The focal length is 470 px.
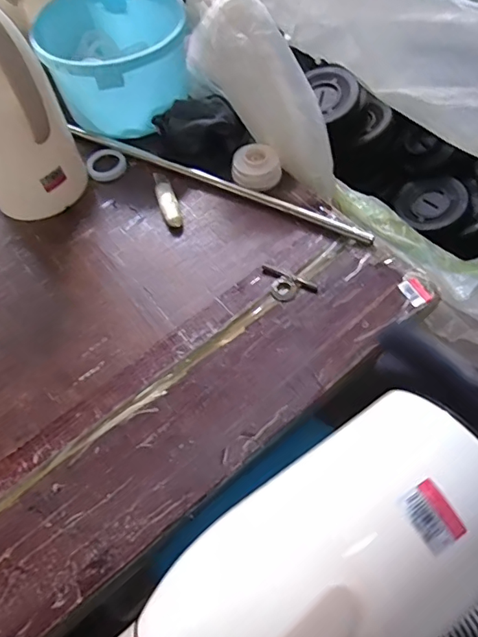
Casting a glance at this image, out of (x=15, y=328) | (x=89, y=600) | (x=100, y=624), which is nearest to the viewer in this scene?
(x=89, y=600)

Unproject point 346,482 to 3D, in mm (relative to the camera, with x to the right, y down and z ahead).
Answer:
(73, 111, 320)

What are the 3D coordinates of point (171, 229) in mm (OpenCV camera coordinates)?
(-88, -117, 626)

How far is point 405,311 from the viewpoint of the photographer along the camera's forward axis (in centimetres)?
54.9

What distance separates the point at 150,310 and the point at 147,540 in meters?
0.25

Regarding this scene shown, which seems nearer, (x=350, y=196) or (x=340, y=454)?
(x=340, y=454)

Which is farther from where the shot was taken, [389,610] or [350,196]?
[350,196]

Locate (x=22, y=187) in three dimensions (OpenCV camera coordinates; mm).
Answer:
(-281, -170, 616)

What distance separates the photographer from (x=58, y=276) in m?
0.59

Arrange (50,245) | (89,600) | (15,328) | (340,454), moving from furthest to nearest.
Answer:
(50,245), (15,328), (89,600), (340,454)

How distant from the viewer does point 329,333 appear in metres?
0.54

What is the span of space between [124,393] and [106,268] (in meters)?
0.17

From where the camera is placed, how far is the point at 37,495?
457mm

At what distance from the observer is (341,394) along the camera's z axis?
499mm

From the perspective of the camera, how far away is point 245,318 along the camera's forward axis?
1.815 feet

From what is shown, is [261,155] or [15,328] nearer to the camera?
[15,328]

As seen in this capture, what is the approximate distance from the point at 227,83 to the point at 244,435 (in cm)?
44.3

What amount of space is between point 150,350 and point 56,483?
0.537ft

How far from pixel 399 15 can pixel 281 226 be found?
302 millimetres

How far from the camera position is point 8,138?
0.58 metres

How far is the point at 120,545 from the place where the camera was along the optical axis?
17.01 inches

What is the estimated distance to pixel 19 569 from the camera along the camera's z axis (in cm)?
42.5

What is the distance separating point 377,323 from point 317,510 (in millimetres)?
282
